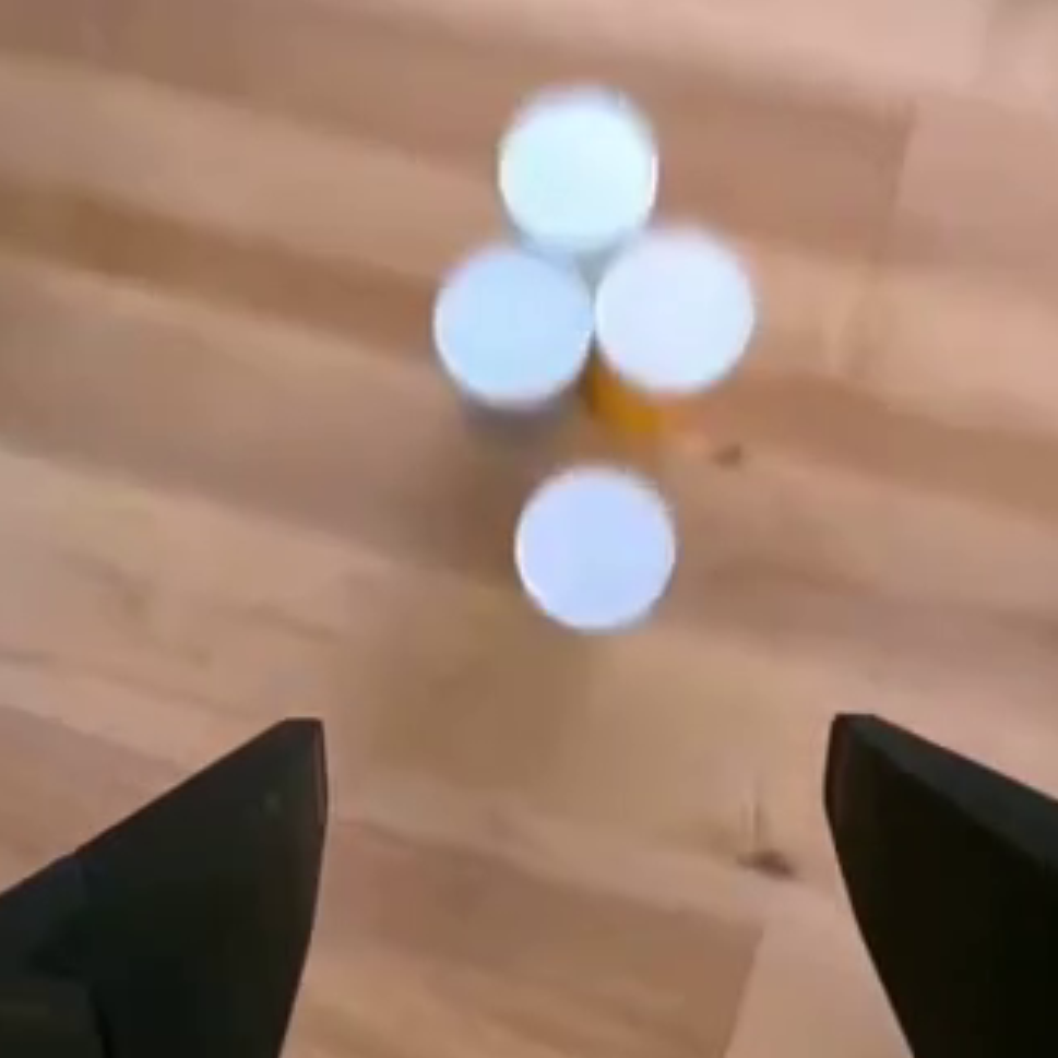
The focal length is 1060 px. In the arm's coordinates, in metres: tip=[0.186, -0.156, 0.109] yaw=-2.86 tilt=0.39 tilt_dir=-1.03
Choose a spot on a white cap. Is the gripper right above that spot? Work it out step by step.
White cap: pixel (594, 548)
Where the gripper would land: (596, 667)
Offset right in the picture ≈ 0.000 m
Offset up in the picture ≈ 0.024 m
Picture right, in the arm's axes = (cos(yaw), sin(yaw)) = (cos(-2.86), sin(-2.86)) = (-0.961, -0.278)
Picture up, in the arm's axes = (-sin(yaw), cos(yaw)) = (0.278, -0.961)
Move = offset right * picture right + offset up * picture up = 0.000 * (-0.961, -0.278) + 0.024 * (0.278, -0.961) = (0.007, -0.023) m
Goal = tip + move = (0.186, -0.156) + (0.007, -0.023) = (0.193, -0.179) m
Length of the move = sqrt(0.007^2 + (-0.023)^2) = 0.024 m
Lined up (within 0.02 m)? 0.024 >= 0.02, so no
